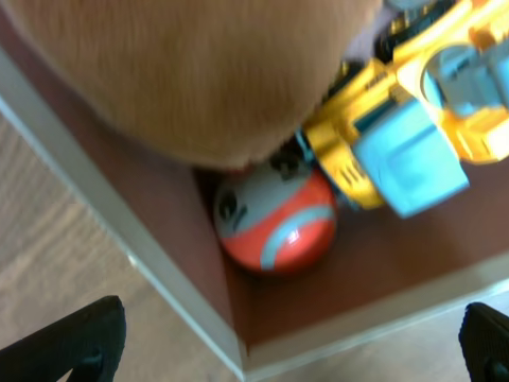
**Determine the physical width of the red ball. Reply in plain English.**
5.4 centimeters

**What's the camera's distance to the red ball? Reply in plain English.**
14.4 centimeters, roughly.

